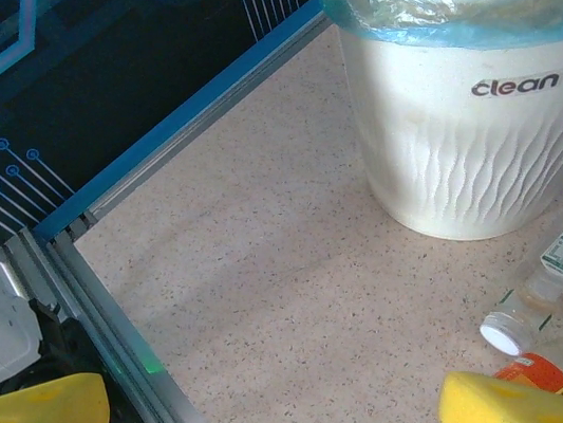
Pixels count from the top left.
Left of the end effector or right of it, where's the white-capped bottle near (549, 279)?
For the white-capped bottle near (549, 279), it's right.
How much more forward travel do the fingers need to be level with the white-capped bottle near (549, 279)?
That'd be 24.5 cm.
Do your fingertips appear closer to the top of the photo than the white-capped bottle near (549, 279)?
No.
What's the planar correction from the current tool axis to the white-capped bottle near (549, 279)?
Shift 25.1 cm to the right and 12.1 cm down.
